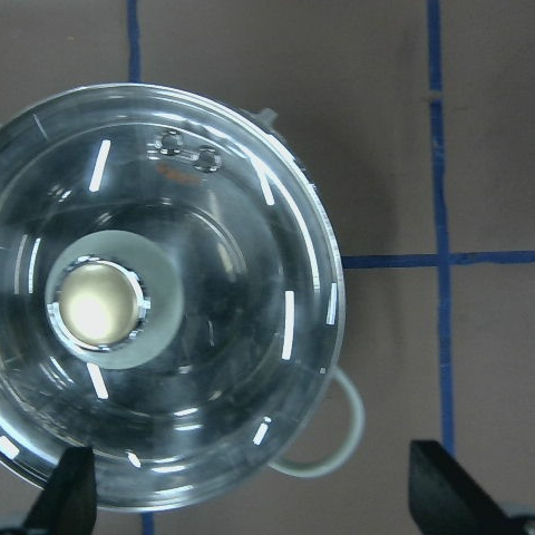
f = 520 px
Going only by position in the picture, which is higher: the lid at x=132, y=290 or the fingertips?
The lid at x=132, y=290.
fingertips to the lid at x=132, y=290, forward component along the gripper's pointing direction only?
7.6 centimetres.
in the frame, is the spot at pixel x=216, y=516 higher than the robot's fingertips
No.
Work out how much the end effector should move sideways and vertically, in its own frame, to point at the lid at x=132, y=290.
Left 4.7 centimetres, up 3.9 centimetres.
